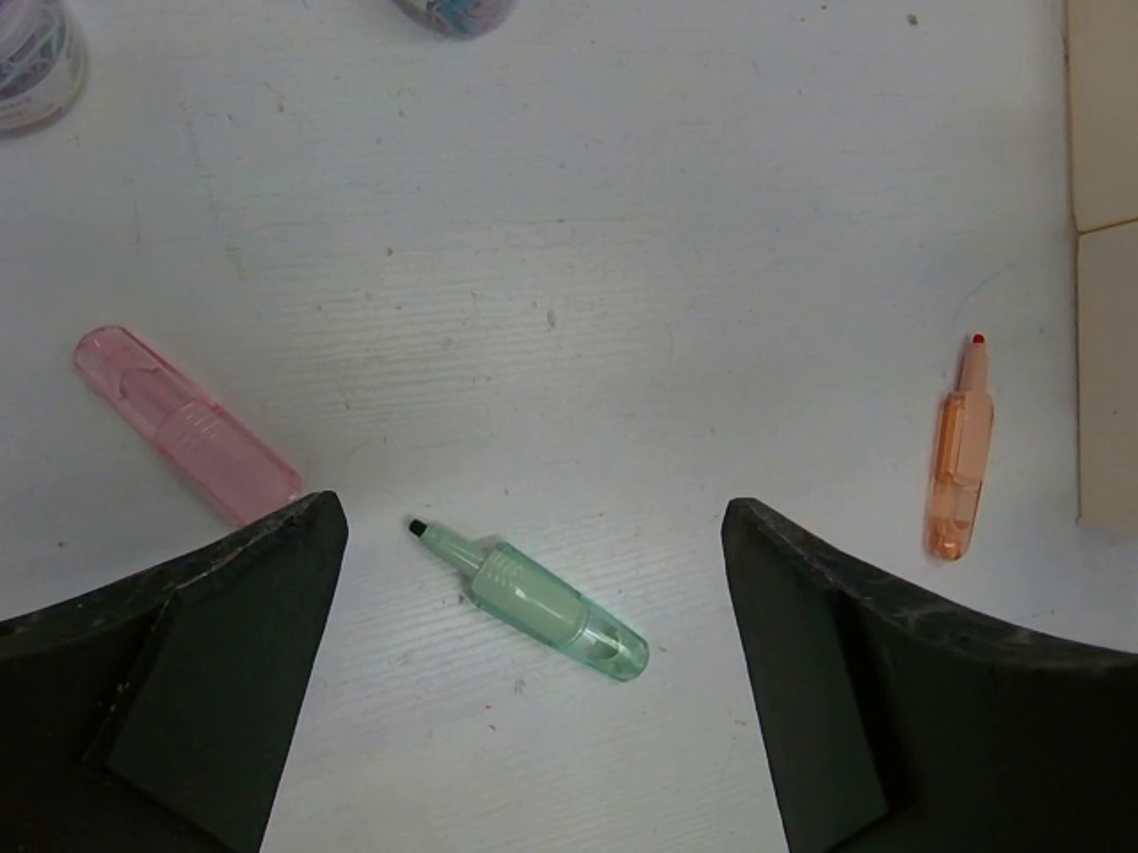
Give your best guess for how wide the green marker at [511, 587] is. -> About 2.5 cm.
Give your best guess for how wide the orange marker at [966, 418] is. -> About 2.5 cm.
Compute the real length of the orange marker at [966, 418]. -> About 11.8 cm.
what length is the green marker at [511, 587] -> About 11.5 cm.
